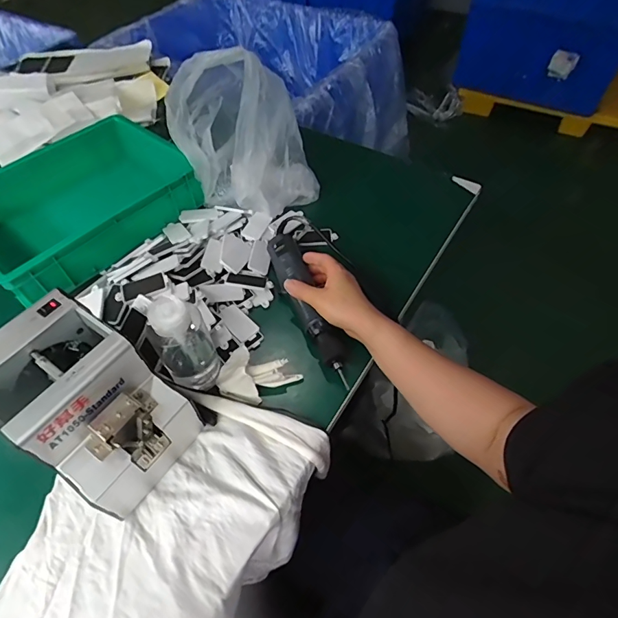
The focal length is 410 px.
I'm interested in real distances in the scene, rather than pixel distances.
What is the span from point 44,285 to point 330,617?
0.57 meters

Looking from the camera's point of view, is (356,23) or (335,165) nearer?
(335,165)

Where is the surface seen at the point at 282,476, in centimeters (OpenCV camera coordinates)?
(-2.9, 18.5, 45.7)

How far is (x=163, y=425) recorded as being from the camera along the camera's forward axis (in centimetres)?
42.1

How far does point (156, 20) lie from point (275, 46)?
351mm

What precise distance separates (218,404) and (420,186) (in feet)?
1.86

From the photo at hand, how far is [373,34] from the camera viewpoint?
1138 millimetres

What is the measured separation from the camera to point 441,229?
33.68 inches

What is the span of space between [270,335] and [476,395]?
0.27 metres

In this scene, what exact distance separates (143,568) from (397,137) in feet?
4.08

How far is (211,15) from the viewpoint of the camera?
1.32 metres

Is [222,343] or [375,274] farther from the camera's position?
[375,274]

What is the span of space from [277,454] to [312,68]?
3.925 ft

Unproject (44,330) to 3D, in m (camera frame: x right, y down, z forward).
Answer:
(-0.269, 0.022, 0.420)

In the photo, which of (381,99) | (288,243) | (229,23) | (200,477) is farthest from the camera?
(229,23)

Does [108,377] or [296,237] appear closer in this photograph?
[108,377]

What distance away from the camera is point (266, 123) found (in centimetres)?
61.6

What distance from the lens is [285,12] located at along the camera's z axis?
122.2 centimetres

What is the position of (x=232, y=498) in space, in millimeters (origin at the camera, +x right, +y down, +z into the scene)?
(-82, 202, 442)

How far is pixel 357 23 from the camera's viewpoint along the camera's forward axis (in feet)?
3.71

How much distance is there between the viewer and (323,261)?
56.4 cm

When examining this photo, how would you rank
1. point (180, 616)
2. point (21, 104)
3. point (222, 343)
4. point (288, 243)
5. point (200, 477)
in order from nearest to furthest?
point (180, 616), point (200, 477), point (222, 343), point (288, 243), point (21, 104)

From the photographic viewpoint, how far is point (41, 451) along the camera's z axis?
0.37m
